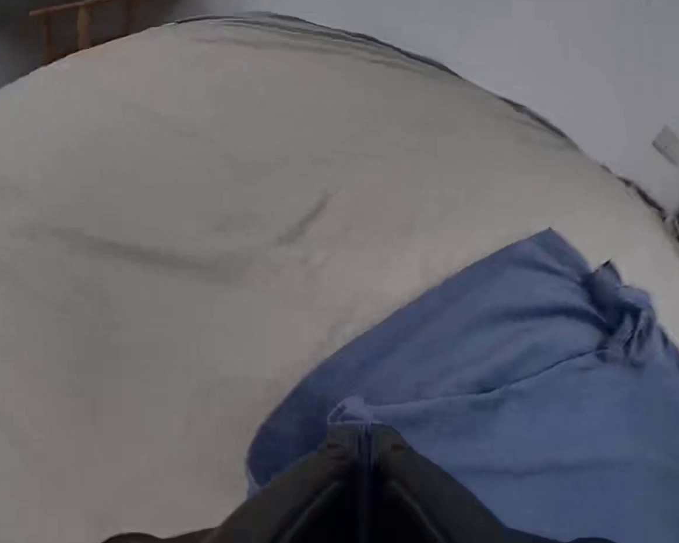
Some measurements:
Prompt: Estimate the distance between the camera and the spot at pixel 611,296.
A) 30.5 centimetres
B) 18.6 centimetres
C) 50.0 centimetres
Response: A

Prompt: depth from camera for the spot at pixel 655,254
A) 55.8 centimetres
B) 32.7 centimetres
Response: A

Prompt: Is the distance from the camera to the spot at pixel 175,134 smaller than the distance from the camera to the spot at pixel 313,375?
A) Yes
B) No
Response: B

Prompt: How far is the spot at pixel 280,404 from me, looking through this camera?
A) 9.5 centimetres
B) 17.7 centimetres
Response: B

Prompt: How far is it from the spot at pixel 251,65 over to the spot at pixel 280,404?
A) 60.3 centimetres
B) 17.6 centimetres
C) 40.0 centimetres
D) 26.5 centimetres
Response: A

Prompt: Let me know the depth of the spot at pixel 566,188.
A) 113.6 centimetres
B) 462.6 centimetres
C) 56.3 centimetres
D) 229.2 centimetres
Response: C

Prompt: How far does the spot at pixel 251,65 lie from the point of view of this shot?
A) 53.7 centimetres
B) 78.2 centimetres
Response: A

